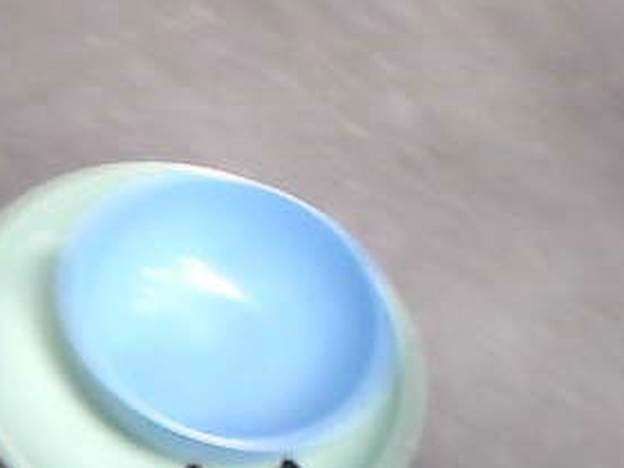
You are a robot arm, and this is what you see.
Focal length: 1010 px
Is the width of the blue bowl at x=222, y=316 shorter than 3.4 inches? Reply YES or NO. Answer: NO
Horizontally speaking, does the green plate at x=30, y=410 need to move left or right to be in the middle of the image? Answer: right
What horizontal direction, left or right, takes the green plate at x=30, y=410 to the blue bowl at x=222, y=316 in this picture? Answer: right
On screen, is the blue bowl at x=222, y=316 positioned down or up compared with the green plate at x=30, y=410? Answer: up
